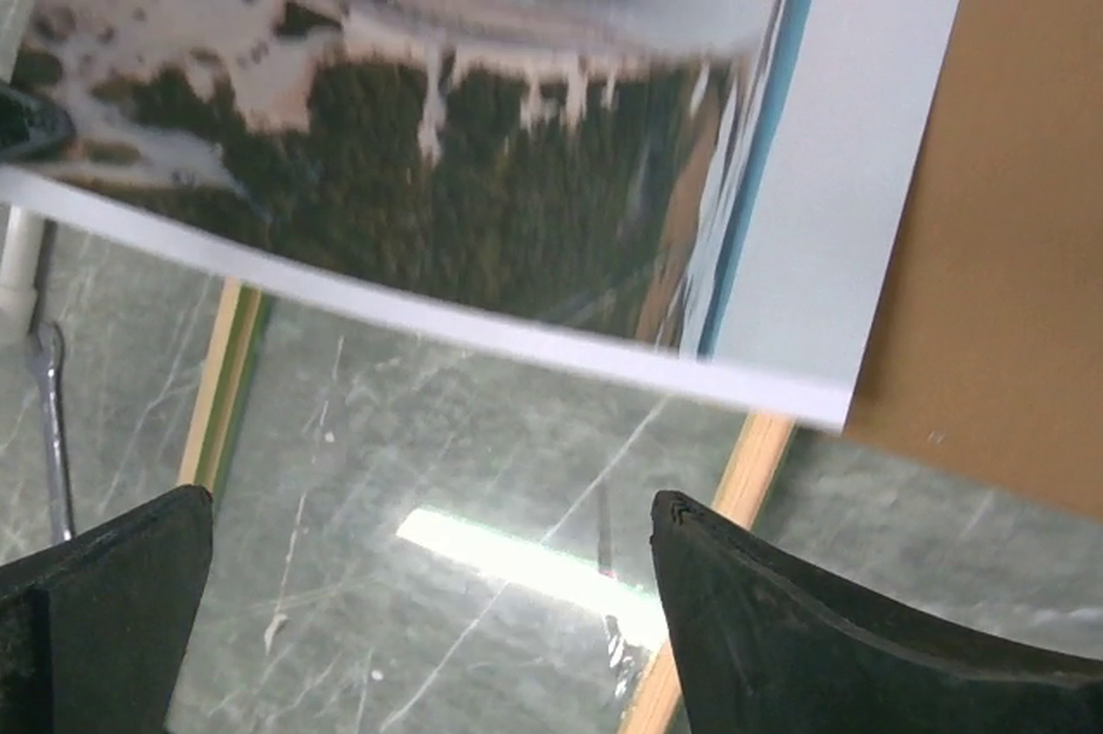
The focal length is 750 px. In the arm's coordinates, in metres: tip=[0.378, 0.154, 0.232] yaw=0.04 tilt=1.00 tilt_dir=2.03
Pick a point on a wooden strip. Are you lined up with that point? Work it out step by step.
Wooden strip: pixel (756, 458)
Where the gripper would land, going straight down: (715, 456)
Error right in the picture: about 0.022 m
Error up in the picture: about 0.001 m
Picture right, in the arm's axes = (cos(yaw), sin(yaw)) = (cos(0.04), sin(0.04)) = (0.999, 0.040)
Picture up, in the arm's axes = (-sin(yaw), cos(yaw)) = (-0.040, 0.999)
Move = error right * picture right + error up * picture up = 0.022 * (0.999, 0.040) + 0.001 * (-0.040, 0.999) = (0.022, 0.002) m
Goal = tip + move = (0.378, 0.154) + (0.022, 0.002) = (0.400, 0.156) m
Length of the move = sqrt(0.022^2 + 0.002^2) = 0.022 m
Lined up (within 0.02 m)? 0.022 >= 0.02, so no
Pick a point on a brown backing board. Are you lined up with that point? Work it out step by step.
Brown backing board: pixel (1015, 392)
Where the gripper would land, going straight down: (715, 456)
Error right in the picture: about 0.110 m
Error up in the picture: about 0.027 m
Picture right, in the arm's axes = (cos(yaw), sin(yaw)) = (cos(0.04), sin(0.04)) = (0.999, 0.040)
Picture up, in the arm's axes = (-sin(yaw), cos(yaw)) = (-0.040, 0.999)
Move = error right * picture right + error up * picture up = 0.110 * (0.999, 0.040) + 0.027 * (-0.040, 0.999) = (0.109, 0.031) m
Goal = tip + move = (0.378, 0.154) + (0.109, 0.031) = (0.487, 0.185) m
Length of the move = sqrt(0.109^2 + 0.031^2) = 0.113 m
Lined up (within 0.02 m)? 0.113 >= 0.02, so no
